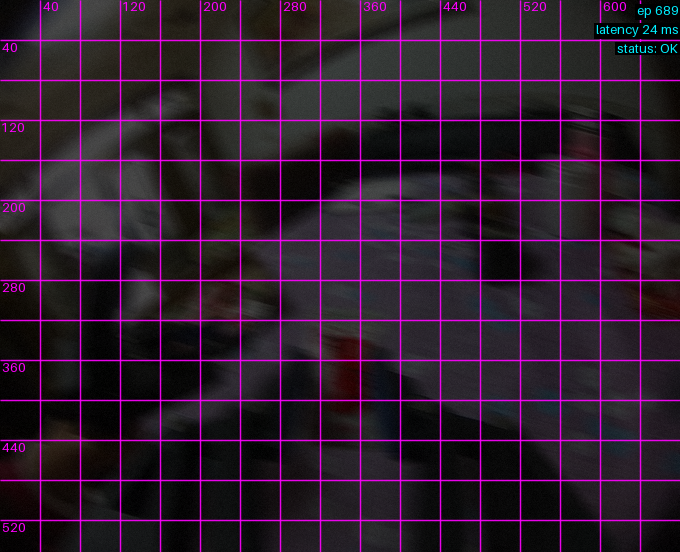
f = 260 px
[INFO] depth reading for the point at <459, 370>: 199 millimetres.
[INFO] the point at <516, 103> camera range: 928 millimetres.
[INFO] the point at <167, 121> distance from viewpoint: 2256 millimetres.
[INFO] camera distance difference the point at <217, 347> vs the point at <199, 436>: 125 millimetres.
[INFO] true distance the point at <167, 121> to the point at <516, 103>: 3568 millimetres.
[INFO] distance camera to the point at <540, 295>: 217 millimetres.
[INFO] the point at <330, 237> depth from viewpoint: 499 millimetres.
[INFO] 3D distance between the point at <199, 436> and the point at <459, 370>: 203 millimetres.
